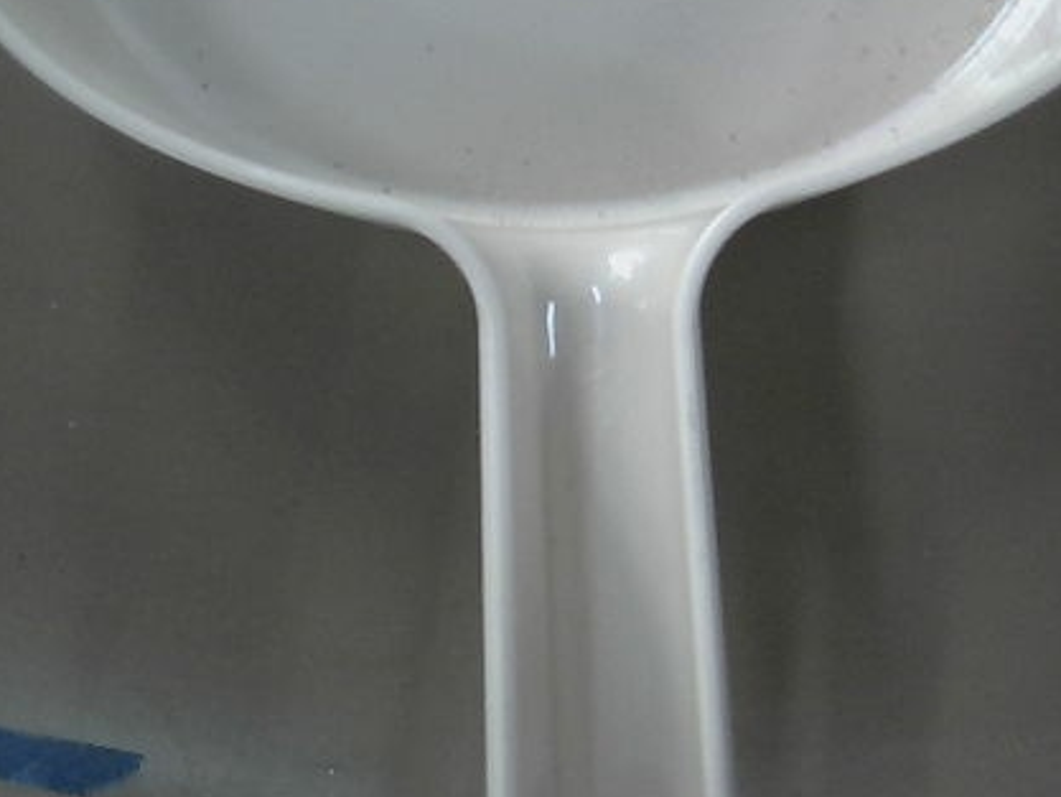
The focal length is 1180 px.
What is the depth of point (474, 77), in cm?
21.8
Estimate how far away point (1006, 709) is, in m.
0.217
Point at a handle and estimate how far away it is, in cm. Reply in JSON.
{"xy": [609, 732], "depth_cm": 14.2}
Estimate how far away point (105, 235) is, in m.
0.225
